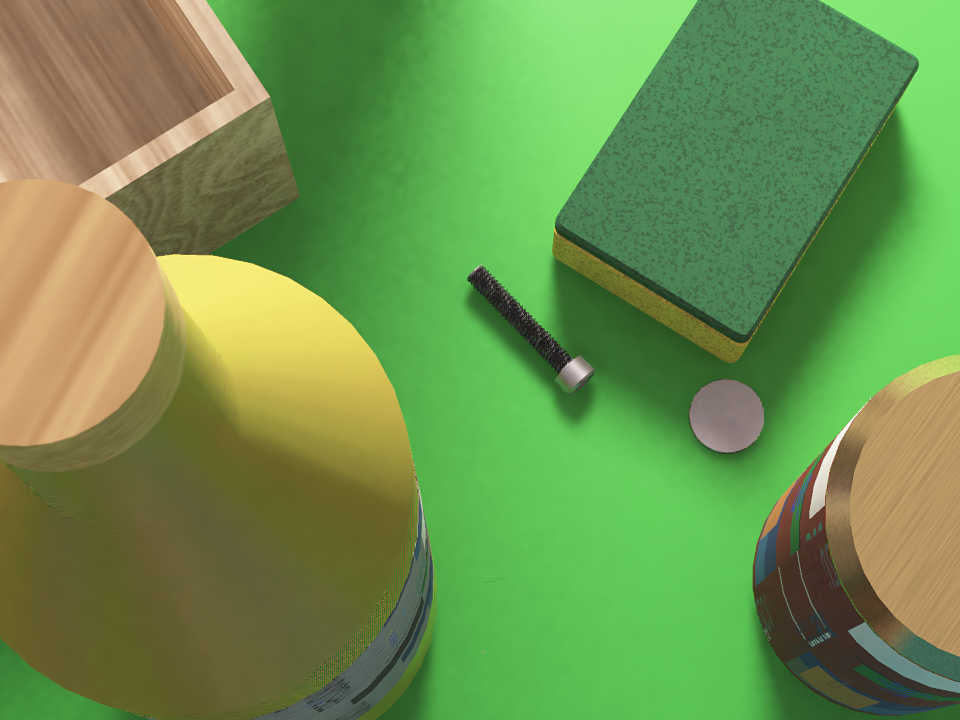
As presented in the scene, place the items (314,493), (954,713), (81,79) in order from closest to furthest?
(314,493) → (954,713) → (81,79)

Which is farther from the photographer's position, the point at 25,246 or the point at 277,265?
the point at 277,265

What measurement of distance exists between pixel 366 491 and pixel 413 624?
0.374ft

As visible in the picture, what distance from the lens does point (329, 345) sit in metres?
0.328

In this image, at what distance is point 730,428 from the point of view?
52.7 centimetres

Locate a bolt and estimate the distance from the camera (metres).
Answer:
[533,332], 0.527 metres

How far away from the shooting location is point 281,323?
1.047 feet

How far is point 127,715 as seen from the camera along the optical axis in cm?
51.4

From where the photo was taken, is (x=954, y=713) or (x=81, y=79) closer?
(x=954, y=713)

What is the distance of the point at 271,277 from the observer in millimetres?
341

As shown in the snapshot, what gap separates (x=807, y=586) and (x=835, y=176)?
4.77 inches

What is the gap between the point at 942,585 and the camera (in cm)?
39.8

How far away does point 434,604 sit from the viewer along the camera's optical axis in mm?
499

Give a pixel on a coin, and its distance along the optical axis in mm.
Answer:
(726, 416), 528 mm

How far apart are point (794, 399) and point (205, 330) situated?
0.266 metres

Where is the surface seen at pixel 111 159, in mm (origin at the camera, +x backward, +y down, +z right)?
(-542, -52, -96)

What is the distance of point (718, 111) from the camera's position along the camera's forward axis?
1.694 feet

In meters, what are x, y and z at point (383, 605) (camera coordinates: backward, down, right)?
(-0.350, 0.041, -0.016)

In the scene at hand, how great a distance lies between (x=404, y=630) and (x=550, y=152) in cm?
17.4
